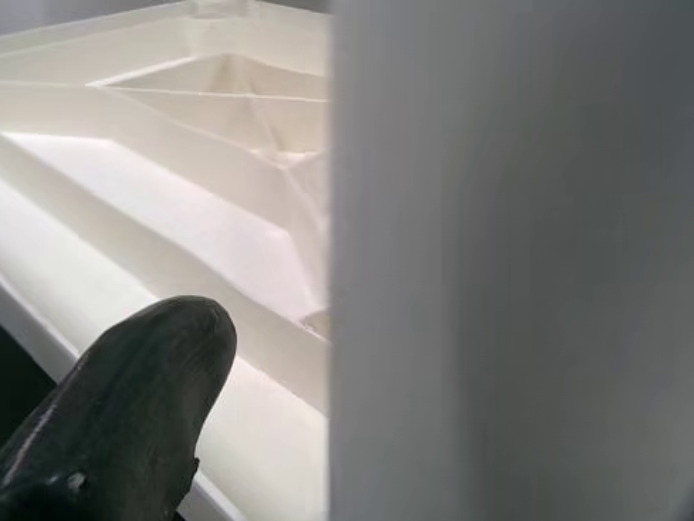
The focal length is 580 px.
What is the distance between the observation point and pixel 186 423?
7.9 cm

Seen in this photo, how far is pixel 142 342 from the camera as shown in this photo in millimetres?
70

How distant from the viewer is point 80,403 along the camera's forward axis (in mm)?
63

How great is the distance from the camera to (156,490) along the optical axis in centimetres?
6.6

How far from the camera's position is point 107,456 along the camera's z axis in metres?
0.06

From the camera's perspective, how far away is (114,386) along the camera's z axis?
0.07 metres

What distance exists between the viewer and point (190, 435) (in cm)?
8.1

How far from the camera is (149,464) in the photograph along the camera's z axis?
2.61 inches
